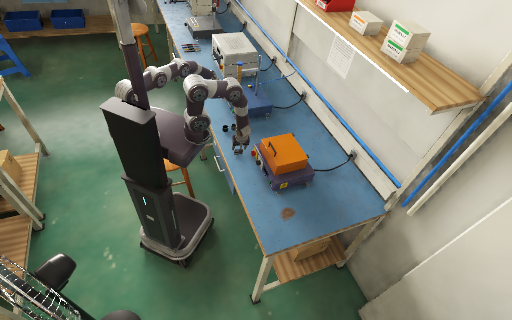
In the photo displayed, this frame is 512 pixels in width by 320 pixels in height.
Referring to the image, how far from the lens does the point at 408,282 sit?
57.09 inches

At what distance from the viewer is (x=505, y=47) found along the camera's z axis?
96.1cm

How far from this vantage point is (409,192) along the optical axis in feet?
4.824

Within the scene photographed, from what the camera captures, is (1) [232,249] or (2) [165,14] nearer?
(1) [232,249]

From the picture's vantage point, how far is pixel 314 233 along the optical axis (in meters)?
1.442

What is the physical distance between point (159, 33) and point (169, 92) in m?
1.592

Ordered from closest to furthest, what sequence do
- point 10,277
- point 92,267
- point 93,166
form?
point 10,277, point 92,267, point 93,166

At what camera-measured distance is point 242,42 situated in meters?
2.297

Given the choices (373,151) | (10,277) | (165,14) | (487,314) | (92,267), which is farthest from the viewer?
(165,14)

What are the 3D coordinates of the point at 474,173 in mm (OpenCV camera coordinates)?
(892, 55, 1145)

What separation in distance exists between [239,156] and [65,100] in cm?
252.9

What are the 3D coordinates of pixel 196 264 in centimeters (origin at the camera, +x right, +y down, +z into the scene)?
(-43.9, 77.1, 206.7)

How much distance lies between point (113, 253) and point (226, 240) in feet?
2.722

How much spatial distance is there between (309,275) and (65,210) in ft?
6.516

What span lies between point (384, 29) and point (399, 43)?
1.001 ft

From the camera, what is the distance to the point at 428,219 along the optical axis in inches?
55.01

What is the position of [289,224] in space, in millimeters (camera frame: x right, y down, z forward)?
(175, 336, 1462)

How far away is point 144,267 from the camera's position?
6.609 ft

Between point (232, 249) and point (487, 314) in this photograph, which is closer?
point (487, 314)

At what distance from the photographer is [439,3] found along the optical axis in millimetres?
1130

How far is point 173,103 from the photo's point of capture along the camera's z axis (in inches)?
129.43

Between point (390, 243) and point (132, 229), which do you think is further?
point (132, 229)

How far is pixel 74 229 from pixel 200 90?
5.719ft
